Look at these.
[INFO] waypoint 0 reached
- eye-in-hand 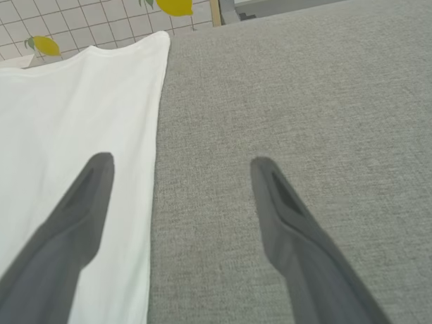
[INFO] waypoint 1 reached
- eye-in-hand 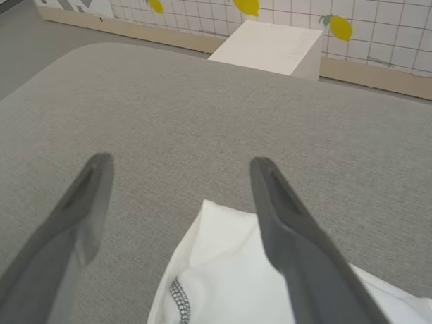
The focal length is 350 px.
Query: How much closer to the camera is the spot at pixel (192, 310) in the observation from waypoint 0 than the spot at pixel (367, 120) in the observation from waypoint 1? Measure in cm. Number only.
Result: 22.4
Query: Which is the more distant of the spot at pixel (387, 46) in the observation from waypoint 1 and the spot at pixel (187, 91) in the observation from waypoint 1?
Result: spot at pixel (387, 46) in the observation from waypoint 1
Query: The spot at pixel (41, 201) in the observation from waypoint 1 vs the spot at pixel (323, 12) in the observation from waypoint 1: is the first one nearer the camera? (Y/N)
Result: Y
